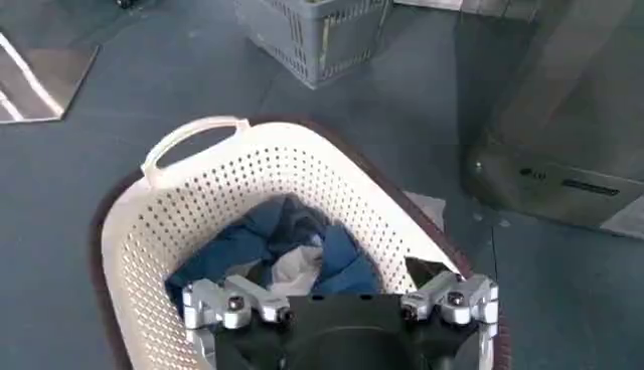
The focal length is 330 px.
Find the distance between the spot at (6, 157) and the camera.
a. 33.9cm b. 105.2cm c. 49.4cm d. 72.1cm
d
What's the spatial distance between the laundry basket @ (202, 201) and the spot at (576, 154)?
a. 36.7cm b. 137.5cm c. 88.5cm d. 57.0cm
d
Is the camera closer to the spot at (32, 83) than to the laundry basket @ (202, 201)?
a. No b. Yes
a
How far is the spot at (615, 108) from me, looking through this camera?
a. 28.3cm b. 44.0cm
b
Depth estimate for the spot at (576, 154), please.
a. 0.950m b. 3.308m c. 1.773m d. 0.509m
d
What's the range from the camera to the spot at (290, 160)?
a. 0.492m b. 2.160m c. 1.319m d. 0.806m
a
